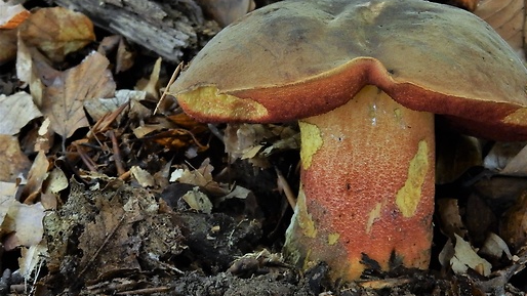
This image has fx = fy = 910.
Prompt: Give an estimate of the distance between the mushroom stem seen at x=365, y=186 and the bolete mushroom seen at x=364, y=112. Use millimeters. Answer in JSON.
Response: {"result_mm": 27}

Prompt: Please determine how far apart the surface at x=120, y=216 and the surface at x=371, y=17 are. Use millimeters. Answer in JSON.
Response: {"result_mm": 112}

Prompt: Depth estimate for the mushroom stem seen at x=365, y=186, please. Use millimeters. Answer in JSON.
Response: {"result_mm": 319}

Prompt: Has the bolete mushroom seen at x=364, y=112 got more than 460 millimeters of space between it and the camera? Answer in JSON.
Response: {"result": false}

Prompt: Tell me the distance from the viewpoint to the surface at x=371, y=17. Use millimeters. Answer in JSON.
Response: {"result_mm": 313}

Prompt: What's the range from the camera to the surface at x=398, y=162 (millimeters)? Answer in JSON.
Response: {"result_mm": 318}

